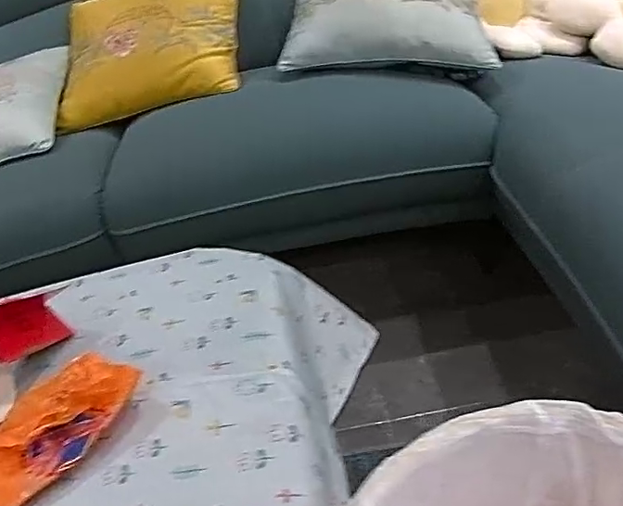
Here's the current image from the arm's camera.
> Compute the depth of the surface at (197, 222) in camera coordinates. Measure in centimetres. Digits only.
96.2
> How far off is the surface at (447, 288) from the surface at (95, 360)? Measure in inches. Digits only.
35.2
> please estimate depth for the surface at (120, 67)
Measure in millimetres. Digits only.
1141
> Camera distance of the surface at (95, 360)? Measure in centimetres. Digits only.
41.5
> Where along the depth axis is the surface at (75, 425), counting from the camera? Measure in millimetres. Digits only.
386
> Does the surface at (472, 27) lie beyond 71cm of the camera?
yep
